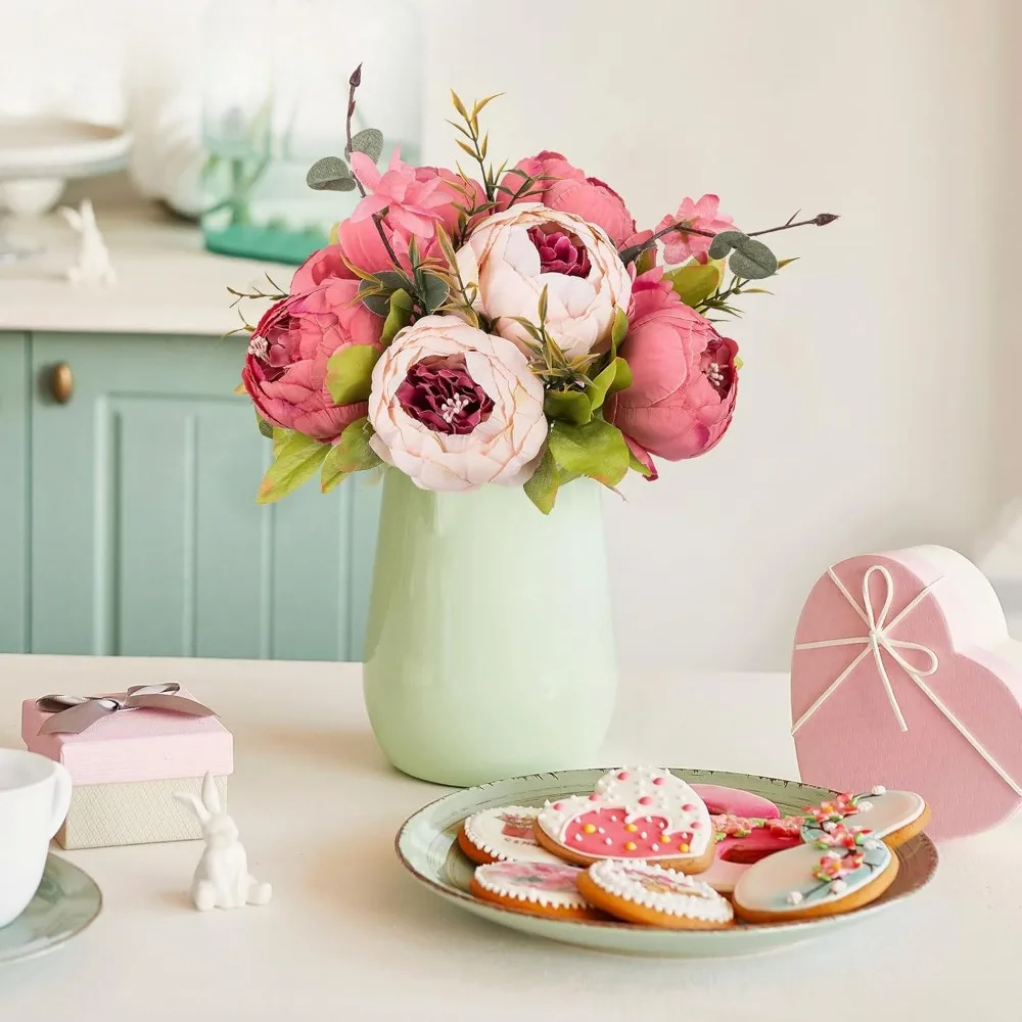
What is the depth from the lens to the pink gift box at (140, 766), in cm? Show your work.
Opposite edges: (23, 742), (233, 743)
Actual size across the line of sight: about 11.4 cm
Size in the image = sqrt((233 - 23)^2 + (743 - 742)^2) = 210 px
Focal length: about 3460 px
Distance from the camera = focal length * actual size / size in the image = 3460 * 11.4 / 210 = 187.8 cm
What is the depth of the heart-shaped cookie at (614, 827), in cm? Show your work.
Opposite edges: (536, 820), (714, 833)
Actual size across the line of sight: about 9.3 cm
Size in the image = sqrt((714 - 536)^2 + (833 - 820)^2) = 178 px
Distance from the camera = focal length * actual size / size in the image = 3460 * 9.3 / 178 = 180.8 cm
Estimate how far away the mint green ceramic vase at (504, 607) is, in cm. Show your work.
Opposite edges: (488, 486), (488, 782)
Actual size across the line of sight: about 16.9 cm
Size in the image = 782 - 486 = 296 px
Distance from the camera = focal length * actual size / size in the image = 3460 * 16.9 / 296 = 197.5 cm
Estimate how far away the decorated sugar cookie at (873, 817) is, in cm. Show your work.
Opposite edges: (806, 811), (928, 821)
Actual size across the line of sight: about 6.4 cm
Size in the image = sqrt((928 - 806)^2 + (821 - 811)^2) = 122 px
Distance from the camera = focal length * actual size / size in the image = 3460 * 6.4 / 122 = 181.5 cm
